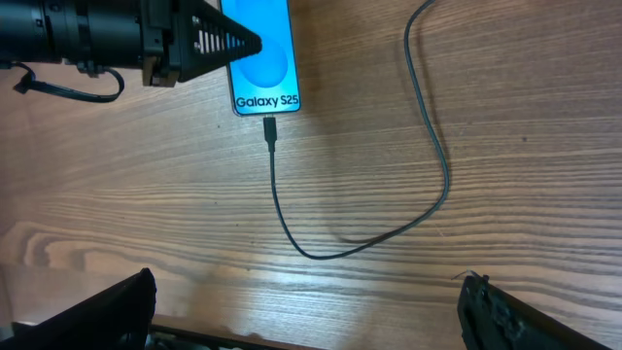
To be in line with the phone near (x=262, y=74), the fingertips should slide 4 cm left.
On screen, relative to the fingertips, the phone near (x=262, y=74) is higher.
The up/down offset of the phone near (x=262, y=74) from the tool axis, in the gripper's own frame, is 3 cm up.
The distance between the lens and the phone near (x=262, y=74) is 30 cm.
